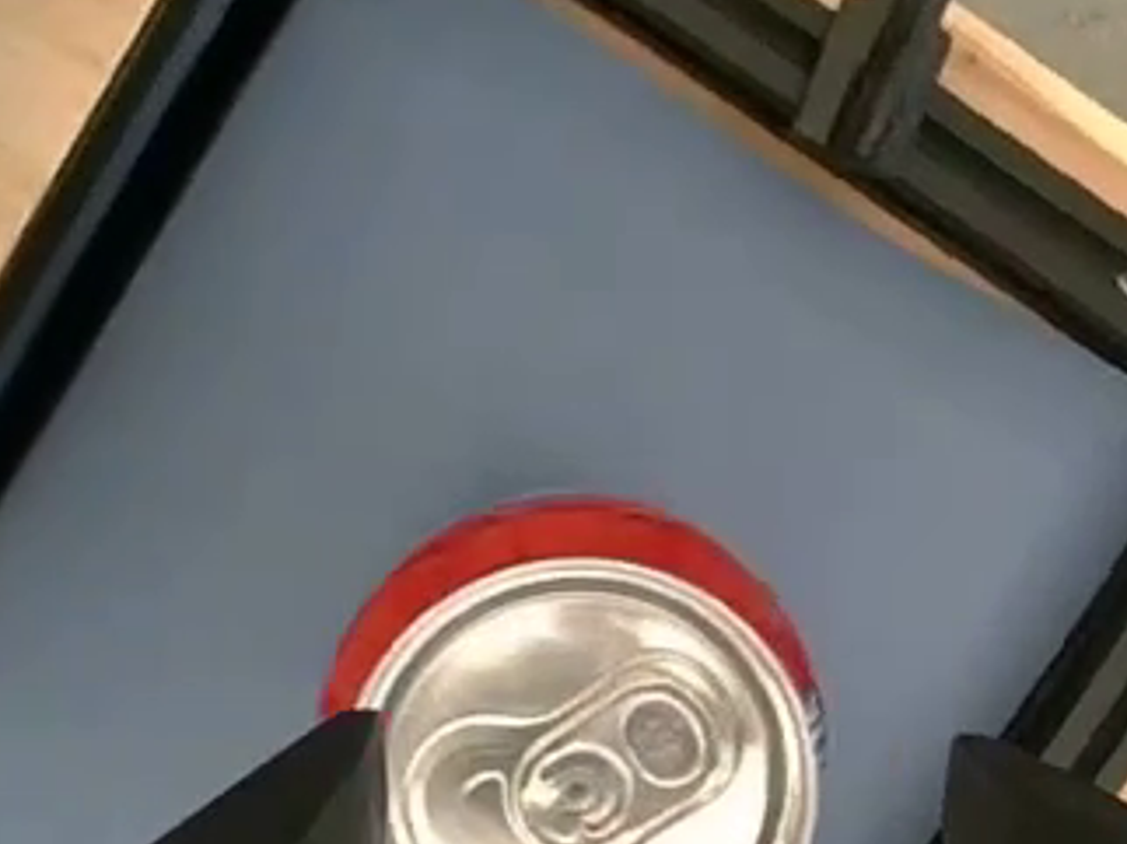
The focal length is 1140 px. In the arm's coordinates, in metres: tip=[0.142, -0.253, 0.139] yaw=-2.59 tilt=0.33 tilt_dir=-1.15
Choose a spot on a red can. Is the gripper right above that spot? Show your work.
Red can: pixel (596, 796)
Spot straight below the gripper: (658, 755)
Error right in the image ≈ -0.006 m
Error up in the image ≈ -0.004 m
Image right, in the arm's axes = (cos(yaw), sin(yaw)) = (cos(-2.59), sin(-2.59)) = (-0.852, -0.524)
Image up, in the arm's axes = (-sin(yaw), cos(yaw)) = (0.524, -0.852)
Move = error right × image right + error up × image up = -0.006 × (-0.852, -0.524) + (-0.004) × (0.524, -0.852) = (0.003, 0.007) m
New position = tip + move = (0.142, -0.253) + (0.003, 0.007) = (0.145, -0.246) m
Distance to move = √(0.003² + 0.007²) = 0.008 m
Lined up (within 0.02 m)? 0.008 < 0.02, so yes
